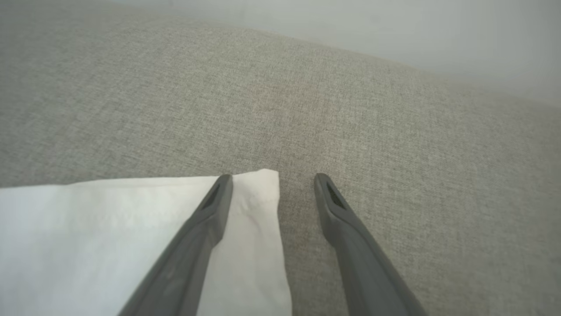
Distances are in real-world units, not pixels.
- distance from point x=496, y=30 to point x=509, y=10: 2.2 centimetres
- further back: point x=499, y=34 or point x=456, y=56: point x=456, y=56
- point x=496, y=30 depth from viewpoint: 22.5 centimetres
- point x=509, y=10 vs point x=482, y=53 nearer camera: point x=509, y=10
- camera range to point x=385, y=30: 26.1 centimetres
